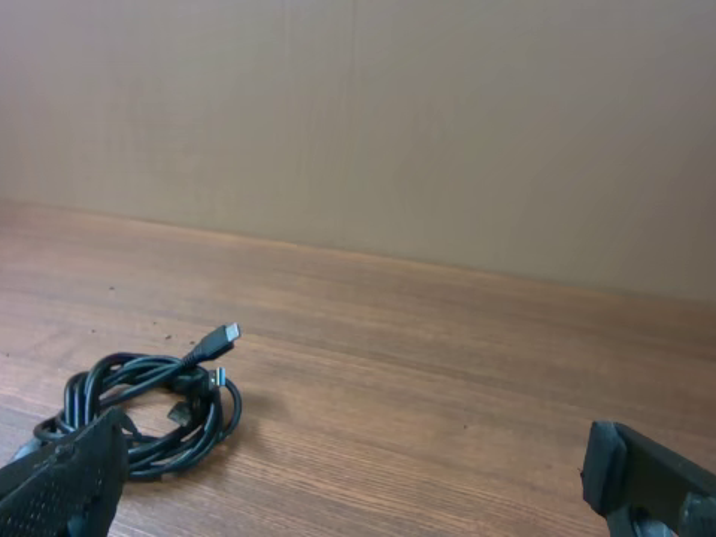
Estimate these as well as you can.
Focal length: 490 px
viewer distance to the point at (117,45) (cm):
64.8
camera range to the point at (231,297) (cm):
53.7
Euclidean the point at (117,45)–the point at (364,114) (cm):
35.5
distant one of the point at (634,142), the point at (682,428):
point at (634,142)
